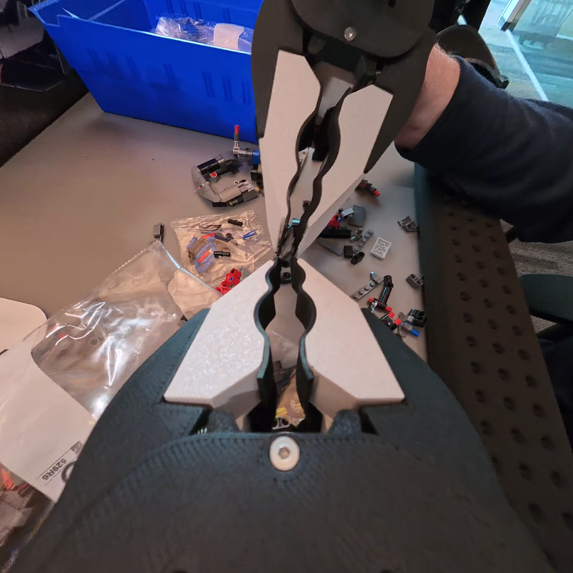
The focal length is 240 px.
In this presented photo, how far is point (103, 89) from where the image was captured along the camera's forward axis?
31.9cm

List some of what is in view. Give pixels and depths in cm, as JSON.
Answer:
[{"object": "blue plastic bin", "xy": [161, 71], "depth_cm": 28.1}, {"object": "loose scattered bricks", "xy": [380, 248], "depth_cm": 26.6}, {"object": "grey tabletop", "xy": [93, 192], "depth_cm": 28.0}, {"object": "small grey-and-black brick assembly", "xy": [230, 194], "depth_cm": 27.4}]

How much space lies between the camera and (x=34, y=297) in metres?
0.217

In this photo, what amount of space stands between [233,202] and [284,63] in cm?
17.0

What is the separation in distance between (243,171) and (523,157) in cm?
30.5

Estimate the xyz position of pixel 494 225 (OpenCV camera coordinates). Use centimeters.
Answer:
(23.9, -7.1, 27.6)

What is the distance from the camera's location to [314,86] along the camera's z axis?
12.6cm

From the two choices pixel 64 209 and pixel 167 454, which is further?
pixel 64 209

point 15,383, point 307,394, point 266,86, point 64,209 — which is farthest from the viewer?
point 64,209

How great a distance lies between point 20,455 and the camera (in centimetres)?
13.8

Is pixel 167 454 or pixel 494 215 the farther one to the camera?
pixel 494 215

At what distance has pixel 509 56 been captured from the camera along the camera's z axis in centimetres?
237.9

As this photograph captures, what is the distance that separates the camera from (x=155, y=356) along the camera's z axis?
0.075m

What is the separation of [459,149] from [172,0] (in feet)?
1.583

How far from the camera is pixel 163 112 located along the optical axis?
33.0cm

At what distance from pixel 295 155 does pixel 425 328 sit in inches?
7.77

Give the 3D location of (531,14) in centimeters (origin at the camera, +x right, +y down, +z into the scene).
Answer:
(269.2, -299.1, 264.6)

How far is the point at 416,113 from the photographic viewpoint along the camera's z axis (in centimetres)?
22.2
